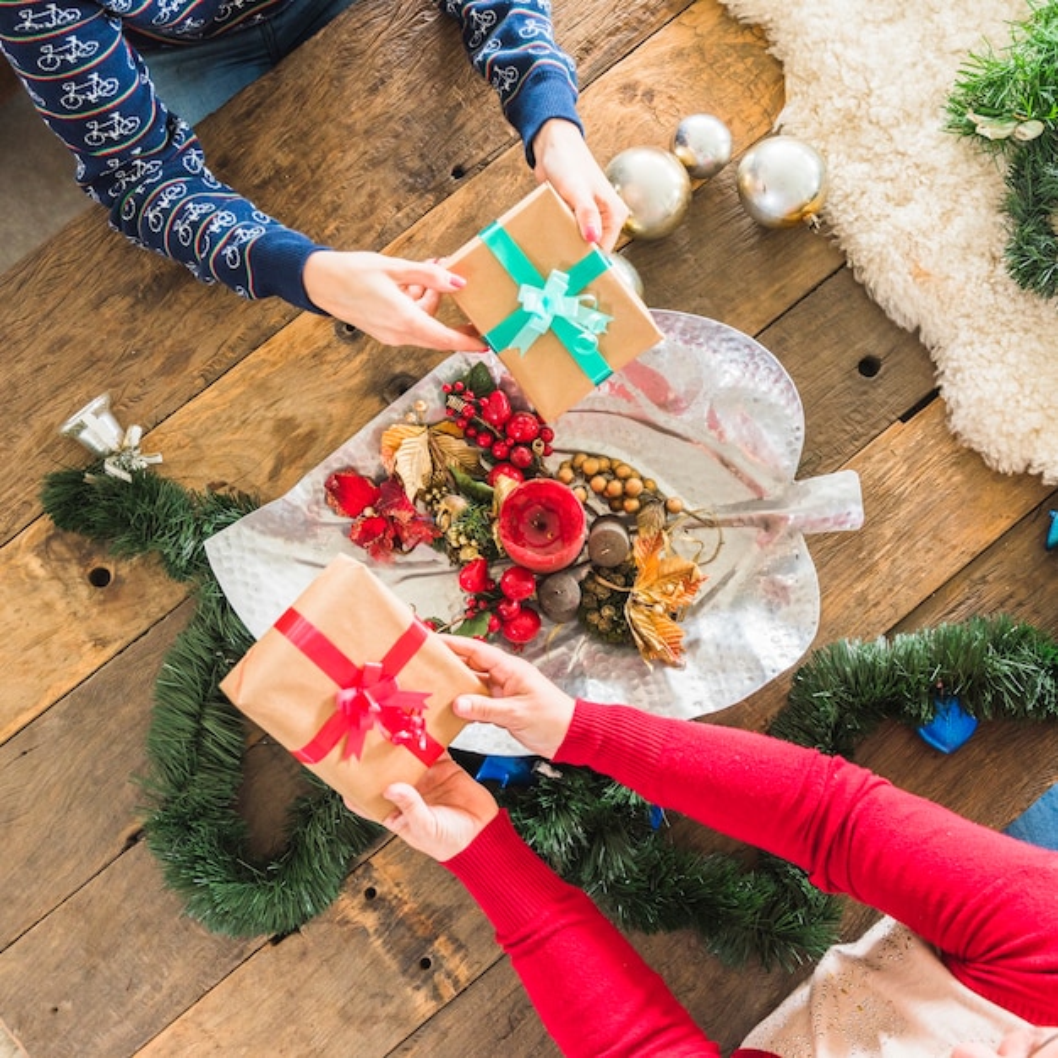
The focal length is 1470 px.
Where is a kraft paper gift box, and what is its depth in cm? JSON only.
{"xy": [352, 685], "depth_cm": 112.1}
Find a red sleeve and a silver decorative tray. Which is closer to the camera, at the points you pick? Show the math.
Red sleeve: pixel (573, 955), depth ≈ 117.4 cm
Silver decorative tray: pixel (663, 433), depth ≈ 135.9 cm
Depths: 117.4 < 135.9
Closer to the camera: red sleeve
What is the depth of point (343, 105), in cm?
138.5
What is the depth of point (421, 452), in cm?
130.3
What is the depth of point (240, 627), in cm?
133.3
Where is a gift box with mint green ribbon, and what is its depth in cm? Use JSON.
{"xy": [550, 303], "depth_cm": 114.9}
